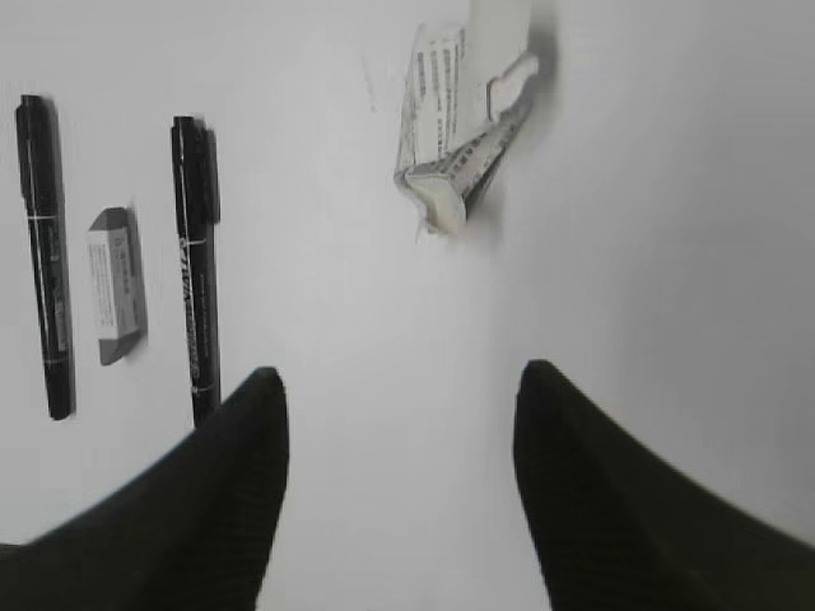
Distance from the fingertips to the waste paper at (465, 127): 5 inches.
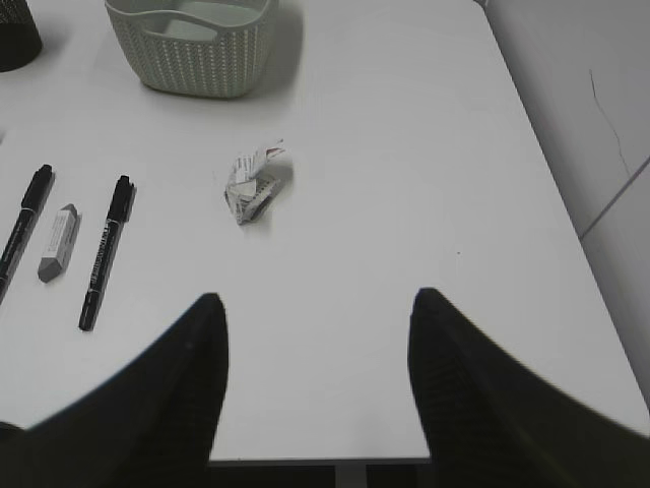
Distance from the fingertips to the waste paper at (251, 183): 13 inches.
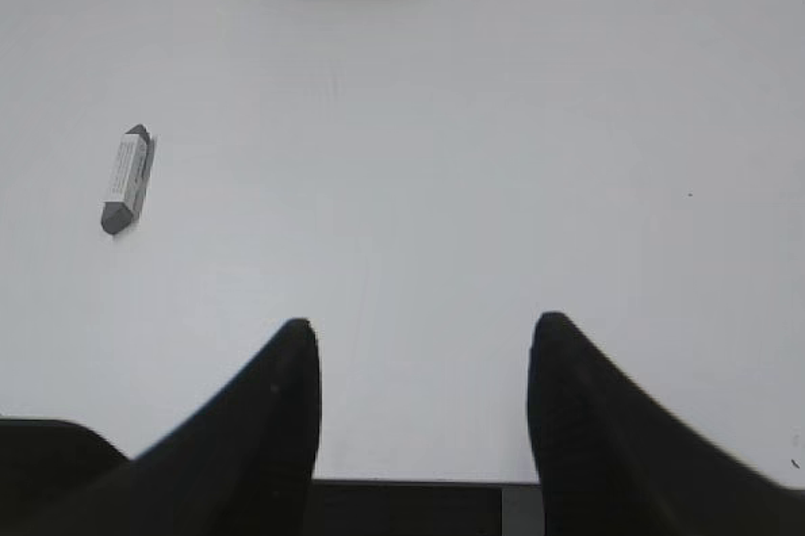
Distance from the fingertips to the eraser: 12 inches.
